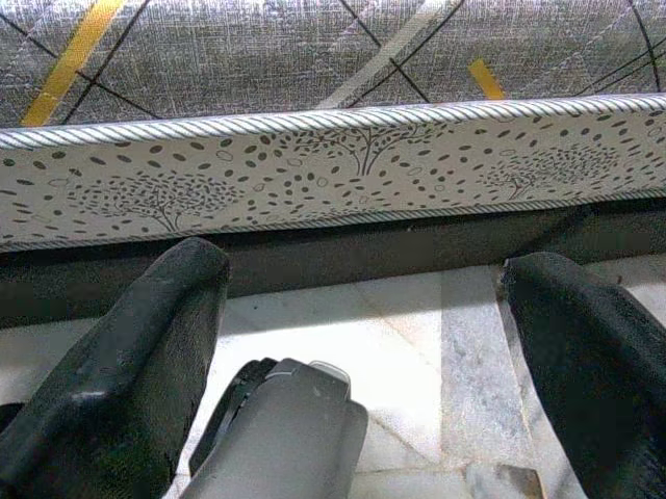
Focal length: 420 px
By my estimate, the spot at pixel 286,92 is 21.9 cm from the camera.
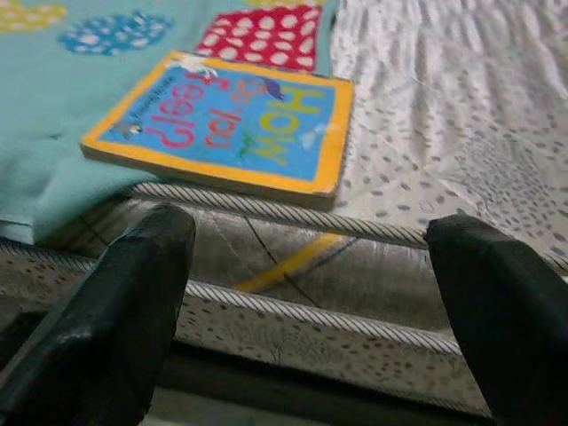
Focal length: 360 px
By my estimate, the spot at pixel 493,232 is 8.0 cm from the camera.
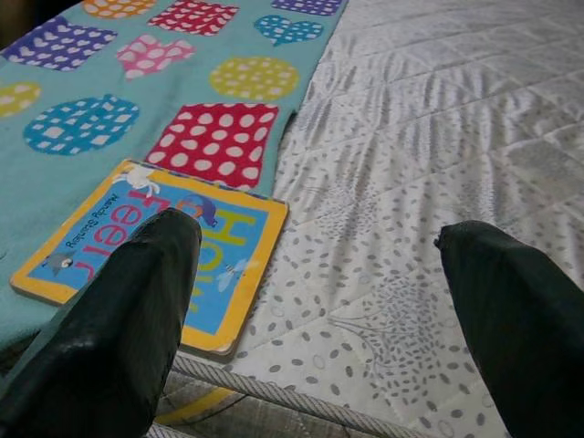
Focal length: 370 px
By my estimate, the spot at pixel 243,20 is 69.3 cm from the camera.
